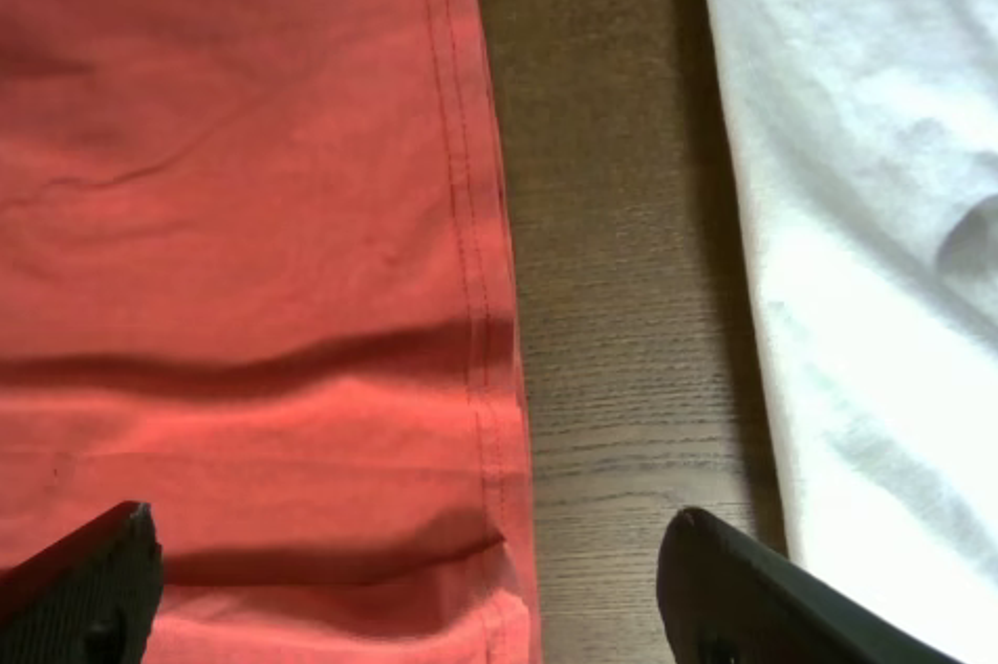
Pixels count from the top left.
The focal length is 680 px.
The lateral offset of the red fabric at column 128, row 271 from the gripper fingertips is 3.8 in left.
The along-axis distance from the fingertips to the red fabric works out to 5.5 in.
